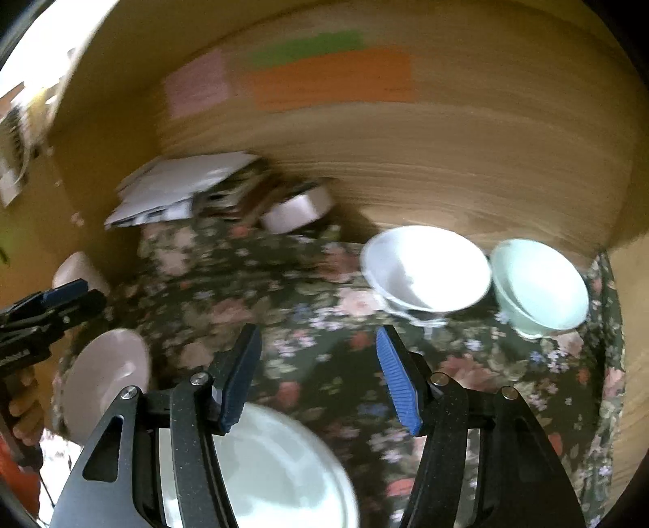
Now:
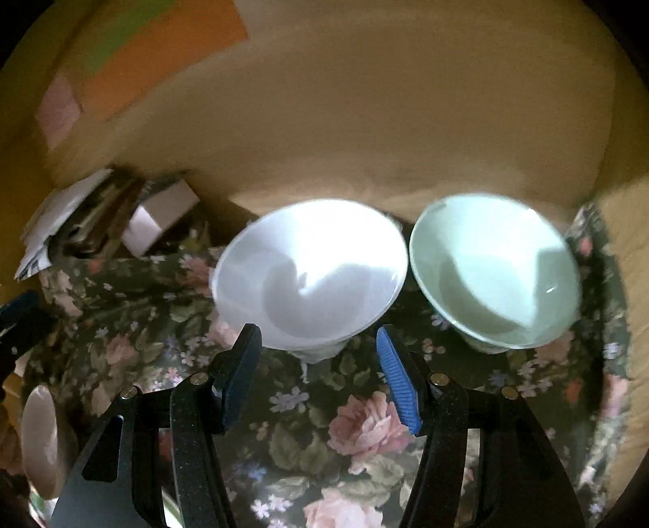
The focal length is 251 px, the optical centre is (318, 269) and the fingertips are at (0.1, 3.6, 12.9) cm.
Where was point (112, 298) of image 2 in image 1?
[239, 264]
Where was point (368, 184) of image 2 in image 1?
[464, 222]
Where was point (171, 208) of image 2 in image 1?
[322, 204]
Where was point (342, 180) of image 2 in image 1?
[447, 216]
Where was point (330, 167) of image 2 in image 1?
[443, 205]
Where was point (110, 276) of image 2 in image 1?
[251, 244]
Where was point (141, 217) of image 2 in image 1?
[298, 203]
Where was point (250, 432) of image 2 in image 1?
[374, 379]
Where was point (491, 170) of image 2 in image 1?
[543, 225]
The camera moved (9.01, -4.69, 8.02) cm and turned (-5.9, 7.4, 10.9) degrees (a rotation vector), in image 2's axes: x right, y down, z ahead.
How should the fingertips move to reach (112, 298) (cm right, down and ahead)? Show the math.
In image 1: (239, 264)
Lens distortion: too large to triangulate
Depth ~ 21.1 cm
Right of the camera ~ -23.1 cm
Down from the camera ~ 3.3 cm
Offset = (right, down, depth) - fingertips = (-23.1, 3.3, 21.1) - (0.1, 3.6, 12.9) = (-23.2, -0.3, 8.2) cm
Between the fingers? no
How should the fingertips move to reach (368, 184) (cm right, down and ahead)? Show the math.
In image 1: (464, 222)
Lens distortion: too large to triangulate
Depth ~ 20.9 cm
Right of the camera ~ 4.4 cm
Down from the camera ~ -7.5 cm
Offset = (right, down, depth) - fingertips = (4.4, -7.5, 20.9) - (0.1, 3.6, 12.9) = (4.3, -11.1, 8.0) cm
Between the fingers? no
